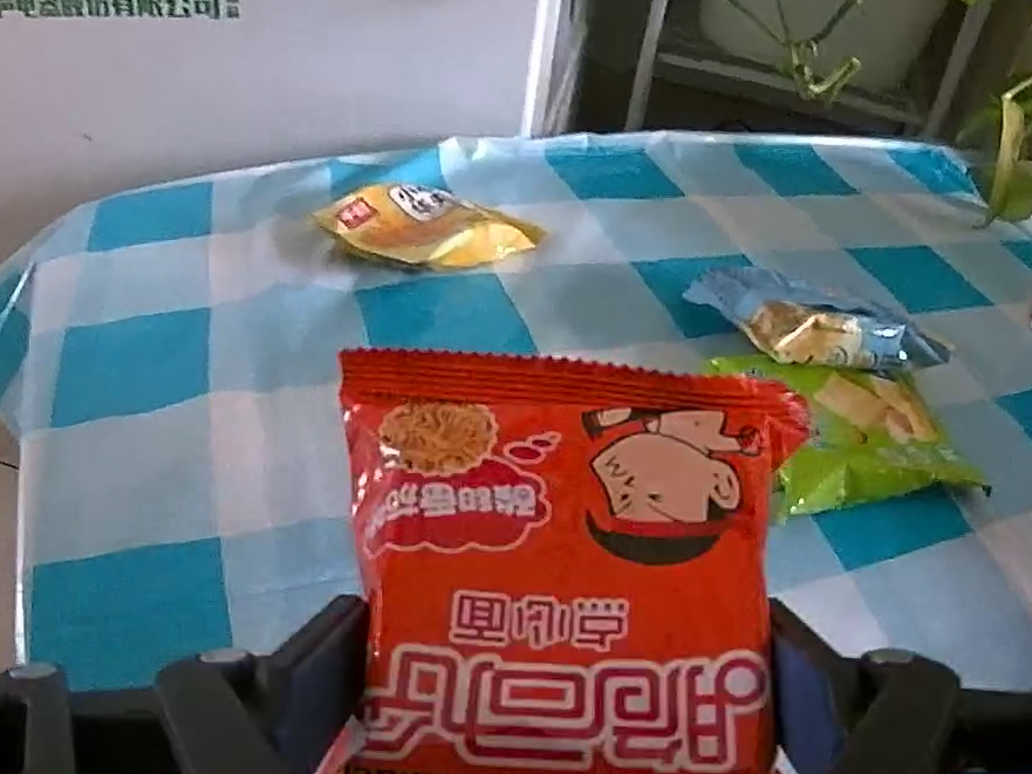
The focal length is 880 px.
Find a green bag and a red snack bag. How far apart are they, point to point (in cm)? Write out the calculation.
Green bag: at (862, 442), depth ≈ 26.3 cm
Red snack bag: at (560, 593), depth ≈ 13.5 cm
Difference in the image plane ≈ 9.6 cm
Depth difference = 26.3 - 13.5 = 12.8 cm
Distance = √(difference in the image plane² + depth difference²) = √(9.6² + 12.8²) = 16.0 cm
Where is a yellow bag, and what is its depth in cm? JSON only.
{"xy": [425, 223], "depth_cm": 32.9}
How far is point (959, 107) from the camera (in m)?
0.605
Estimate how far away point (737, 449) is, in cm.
15.0
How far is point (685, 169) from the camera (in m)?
0.430
